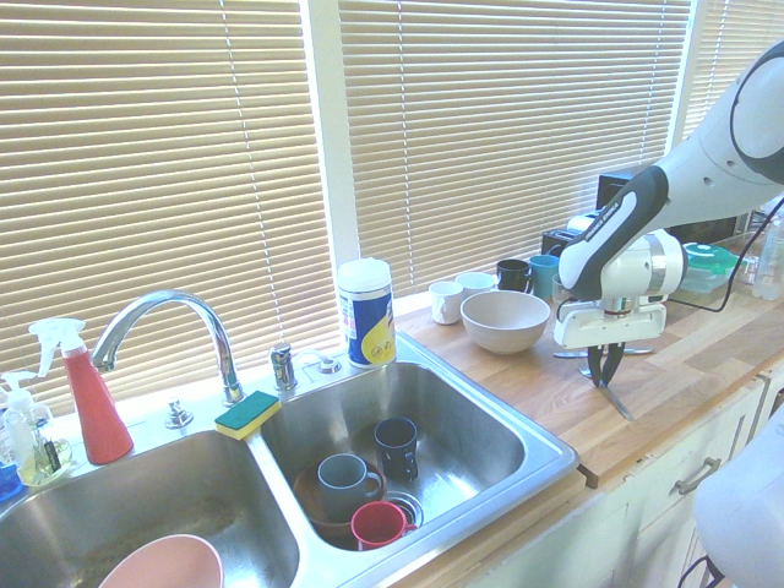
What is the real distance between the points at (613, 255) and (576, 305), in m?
0.214
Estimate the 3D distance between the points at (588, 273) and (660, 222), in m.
0.132
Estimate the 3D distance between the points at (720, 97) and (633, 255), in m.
0.254
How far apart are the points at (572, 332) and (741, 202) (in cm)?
37.6
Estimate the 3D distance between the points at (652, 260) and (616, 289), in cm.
6.2
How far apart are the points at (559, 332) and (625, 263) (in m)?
0.201
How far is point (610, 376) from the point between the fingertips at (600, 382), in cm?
2.4
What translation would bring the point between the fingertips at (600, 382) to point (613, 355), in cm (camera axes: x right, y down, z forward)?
0.9, -5.5, -3.2
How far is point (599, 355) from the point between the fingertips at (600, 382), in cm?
7.1
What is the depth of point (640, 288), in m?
0.703
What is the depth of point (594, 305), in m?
0.836
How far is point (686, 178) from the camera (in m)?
0.527
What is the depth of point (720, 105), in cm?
47.6
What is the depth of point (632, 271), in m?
0.690
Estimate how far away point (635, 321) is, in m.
0.858
